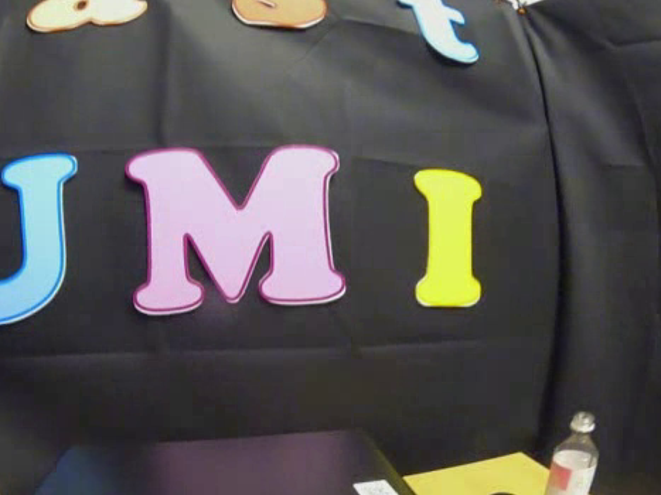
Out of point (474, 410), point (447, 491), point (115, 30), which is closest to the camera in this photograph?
point (447, 491)

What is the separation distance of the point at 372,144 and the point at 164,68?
419mm

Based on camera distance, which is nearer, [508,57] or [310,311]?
[310,311]

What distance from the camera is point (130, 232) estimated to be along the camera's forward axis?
0.703m

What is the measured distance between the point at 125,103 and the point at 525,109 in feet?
3.066

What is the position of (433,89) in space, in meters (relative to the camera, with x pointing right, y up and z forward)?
(0.241, 0.421, 0.986)

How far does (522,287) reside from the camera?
3.301 ft

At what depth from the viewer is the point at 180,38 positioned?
2.571 ft

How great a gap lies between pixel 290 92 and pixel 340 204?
26.8 cm

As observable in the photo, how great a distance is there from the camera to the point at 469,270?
94.6 centimetres

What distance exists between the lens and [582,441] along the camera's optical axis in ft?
1.505

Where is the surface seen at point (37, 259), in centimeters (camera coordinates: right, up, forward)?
(-45.8, 0.4, 63.7)

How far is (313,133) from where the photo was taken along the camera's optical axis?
2.796 feet

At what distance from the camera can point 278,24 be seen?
34.18 inches

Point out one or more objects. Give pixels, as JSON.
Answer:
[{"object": "clear bottle", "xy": [566, 478]}]

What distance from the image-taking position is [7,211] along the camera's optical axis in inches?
24.76

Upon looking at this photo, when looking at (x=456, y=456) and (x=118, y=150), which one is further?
(x=456, y=456)

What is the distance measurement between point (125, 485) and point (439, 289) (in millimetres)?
731
